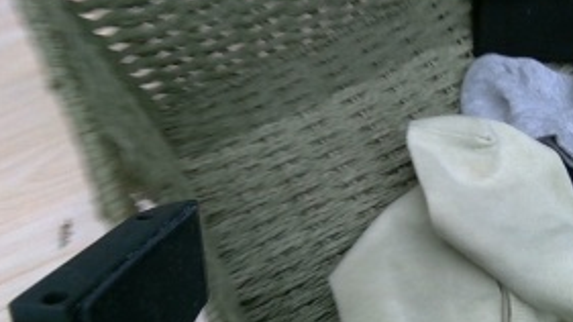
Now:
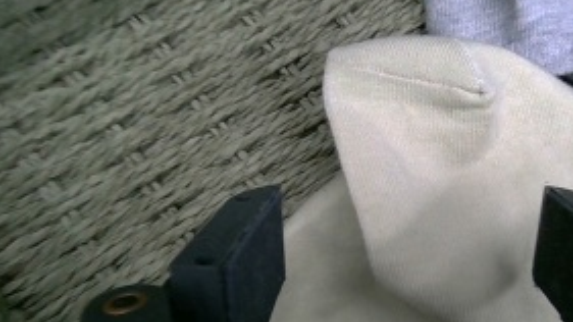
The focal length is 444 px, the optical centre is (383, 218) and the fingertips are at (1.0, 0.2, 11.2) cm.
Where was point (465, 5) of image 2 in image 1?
[483, 106]
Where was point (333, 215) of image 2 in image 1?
[406, 207]
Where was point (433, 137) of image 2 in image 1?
[464, 163]
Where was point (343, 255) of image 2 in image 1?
[411, 230]
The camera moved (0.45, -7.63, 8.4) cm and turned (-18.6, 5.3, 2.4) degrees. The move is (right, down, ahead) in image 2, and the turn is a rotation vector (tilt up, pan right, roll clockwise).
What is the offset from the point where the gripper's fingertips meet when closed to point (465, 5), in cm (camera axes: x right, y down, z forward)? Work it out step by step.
Same point in image 1: (483, 106)
Lens distortion: small
With the camera's turn undone = (483, 106) rotated by (18.6, -5.3, -2.4) degrees = (443, -68)
Parallax in y = -68 - 5 = -73 px
Pixels from centre = -68 - 218 = -286 px
Depth = (focal length · move down - pixels from centre · move ahead) / parallax = (444 · (-7.63) - (-286) · 8.4) / (-73) = (-3387.72 - (-2402.4)) / (-73) = -985.32 / (-73) = 13.5 cm
Right of the camera = (x - centre x) · depth / focal length = (465 - 383) · 13.5 / 444 = 2.5 cm
Down from the camera = (y - centre y) · depth / focal length = (5 - 218) · 13.5 / 444 = -6.5 cm
From the fingertips = (right, down, depth) - fingertips = (2.5, -6.5, 13.5) - (1.0, 0.2, 11.2) = (1.5, -6.7, 2.3) cm
Would the fingertips close on that exact spot? no
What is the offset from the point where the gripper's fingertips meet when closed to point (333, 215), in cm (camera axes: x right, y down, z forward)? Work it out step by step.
Same point in image 1: (406, 207)
Lens distortion: small
With the camera's turn undone = (406, 207) rotated by (18.6, -5.3, -2.4) degrees = (361, 56)
Parallax in y = 56 - 215 = -159 px
Pixels from centre = 56 - 218 = -162 px
Depth = (focal length · move down - pixels from centre · move ahead) / parallax = (444 · (-7.63) - (-162) · 8.4) / (-159) = (-3387.72 - (-1360.8)) / (-159) = -2026.92 / (-159) = 12.7 cm
Right of the camera = (x - centre x) · depth / focal length = (333 - 383) · 12.7 / 444 = -1.4 cm
Down from the camera = (y - centre y) · depth / focal length = (215 - 218) · 12.7 / 444 = -0.1 cm
From the fingertips = (right, down, depth) - fingertips = (-1.4, -0.1, 12.7) - (1.0, 0.2, 11.2) = (-2.4, -0.3, 1.5) cm
Would the fingertips close on that exact spot? no
